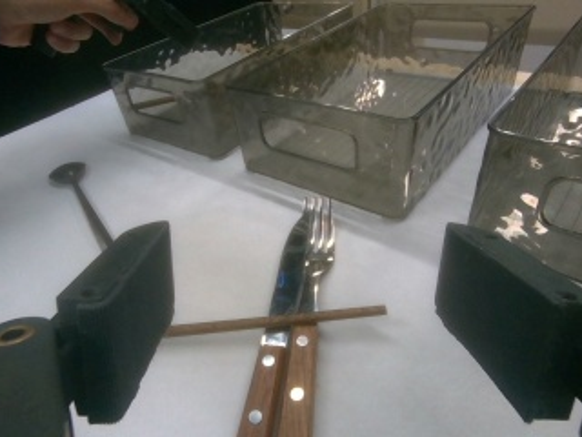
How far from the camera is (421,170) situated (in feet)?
0.876

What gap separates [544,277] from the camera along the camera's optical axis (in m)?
0.074

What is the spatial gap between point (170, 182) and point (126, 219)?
0.178 feet

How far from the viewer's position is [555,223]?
0.209m

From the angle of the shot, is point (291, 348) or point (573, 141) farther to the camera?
point (573, 141)

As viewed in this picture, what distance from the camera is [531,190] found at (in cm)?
20.4

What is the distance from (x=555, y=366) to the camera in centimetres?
6.8

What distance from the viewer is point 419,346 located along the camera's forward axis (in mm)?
204

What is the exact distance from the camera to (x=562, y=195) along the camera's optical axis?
205 mm

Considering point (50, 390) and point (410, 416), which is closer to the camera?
point (50, 390)

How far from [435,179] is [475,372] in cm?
15.2

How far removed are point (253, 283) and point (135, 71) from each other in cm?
24.9

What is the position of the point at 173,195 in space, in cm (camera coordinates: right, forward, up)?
(-10.1, 33.3, 2.0)

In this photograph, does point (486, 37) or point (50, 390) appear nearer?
point (50, 390)

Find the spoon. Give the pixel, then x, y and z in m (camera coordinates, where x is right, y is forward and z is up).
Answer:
(79, 195), at (-0.193, 0.347, 0.021)

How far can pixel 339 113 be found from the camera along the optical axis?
0.816 feet

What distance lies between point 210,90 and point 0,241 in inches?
8.40

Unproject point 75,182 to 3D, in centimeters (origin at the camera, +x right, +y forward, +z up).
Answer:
(-20.6, 36.4, 3.4)
